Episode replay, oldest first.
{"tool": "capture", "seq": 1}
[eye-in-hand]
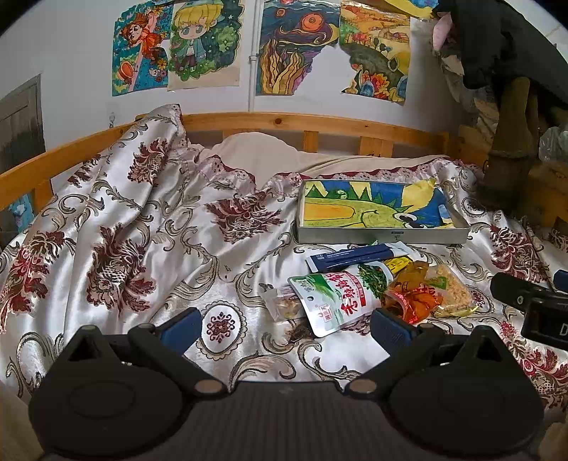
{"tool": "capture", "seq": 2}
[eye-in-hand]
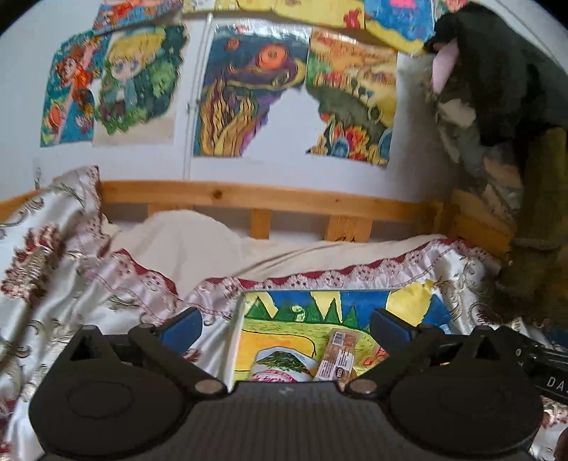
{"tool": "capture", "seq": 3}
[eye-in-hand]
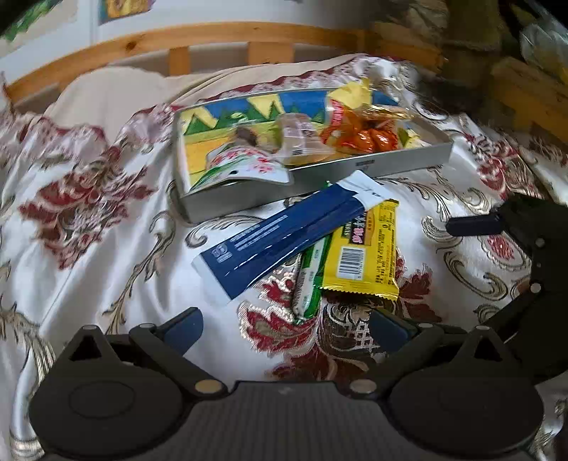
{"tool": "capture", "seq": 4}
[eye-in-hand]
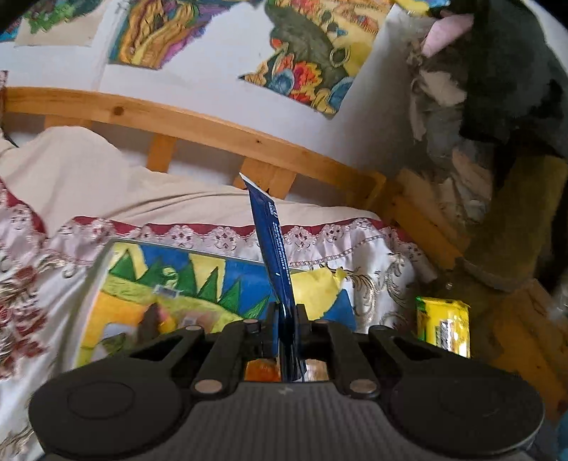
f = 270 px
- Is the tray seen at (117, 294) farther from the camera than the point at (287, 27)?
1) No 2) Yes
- 1
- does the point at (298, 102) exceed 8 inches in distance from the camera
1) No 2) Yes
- 2
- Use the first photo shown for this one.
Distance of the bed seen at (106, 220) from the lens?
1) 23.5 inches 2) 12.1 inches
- 2
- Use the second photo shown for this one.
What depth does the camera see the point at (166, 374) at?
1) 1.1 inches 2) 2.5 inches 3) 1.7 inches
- 2
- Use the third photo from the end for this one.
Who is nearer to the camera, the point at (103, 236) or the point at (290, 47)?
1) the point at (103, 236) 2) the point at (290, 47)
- 1
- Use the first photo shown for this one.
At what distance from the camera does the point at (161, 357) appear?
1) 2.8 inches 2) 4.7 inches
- 1
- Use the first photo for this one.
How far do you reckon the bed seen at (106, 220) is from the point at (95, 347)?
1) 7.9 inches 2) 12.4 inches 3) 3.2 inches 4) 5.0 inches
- 2
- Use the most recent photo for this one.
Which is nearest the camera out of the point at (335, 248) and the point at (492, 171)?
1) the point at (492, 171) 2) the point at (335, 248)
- 1
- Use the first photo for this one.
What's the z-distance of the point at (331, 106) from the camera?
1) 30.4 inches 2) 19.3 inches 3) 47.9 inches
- 1
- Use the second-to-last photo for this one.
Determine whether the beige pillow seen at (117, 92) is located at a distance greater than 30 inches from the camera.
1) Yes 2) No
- 2
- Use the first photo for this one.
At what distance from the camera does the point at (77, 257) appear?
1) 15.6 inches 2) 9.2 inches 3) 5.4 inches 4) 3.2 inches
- 2
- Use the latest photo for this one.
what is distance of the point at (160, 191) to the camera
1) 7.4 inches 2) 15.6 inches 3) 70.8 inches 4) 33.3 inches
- 2
